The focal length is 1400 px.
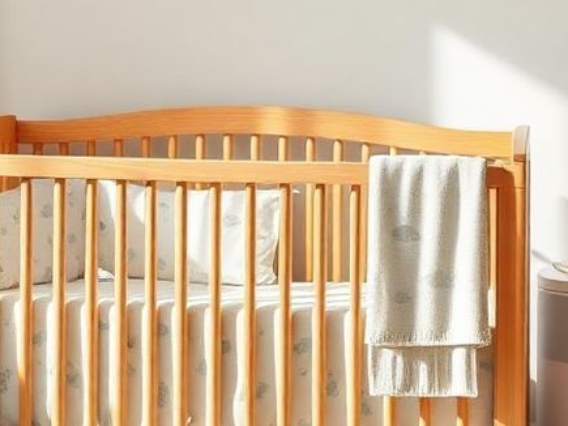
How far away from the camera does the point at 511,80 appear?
3603 mm

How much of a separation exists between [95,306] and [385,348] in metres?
0.61

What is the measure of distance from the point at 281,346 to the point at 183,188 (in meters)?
0.38

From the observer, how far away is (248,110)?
361cm

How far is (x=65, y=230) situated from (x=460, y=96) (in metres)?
1.13

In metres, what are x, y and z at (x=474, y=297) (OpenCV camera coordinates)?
(0.36, 0.16, 2.69)

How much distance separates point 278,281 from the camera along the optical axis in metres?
2.89

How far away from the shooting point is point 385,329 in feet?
8.96

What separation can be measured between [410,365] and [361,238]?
336 mm

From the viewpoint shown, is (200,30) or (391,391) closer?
(391,391)

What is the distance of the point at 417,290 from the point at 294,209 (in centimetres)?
90

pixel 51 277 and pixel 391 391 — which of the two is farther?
pixel 51 277

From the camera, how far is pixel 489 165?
8.90 feet

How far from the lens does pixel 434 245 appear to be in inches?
107

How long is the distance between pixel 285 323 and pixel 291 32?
43.3 inches

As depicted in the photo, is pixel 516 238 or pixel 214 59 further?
pixel 214 59

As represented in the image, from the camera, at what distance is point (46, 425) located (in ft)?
9.88

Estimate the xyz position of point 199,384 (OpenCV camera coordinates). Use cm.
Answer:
(-18, 36, 292)

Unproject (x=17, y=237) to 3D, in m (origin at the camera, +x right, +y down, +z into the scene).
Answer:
(-0.60, 0.05, 3.16)

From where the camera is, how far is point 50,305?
2993 millimetres

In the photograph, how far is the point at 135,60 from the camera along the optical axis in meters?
3.75
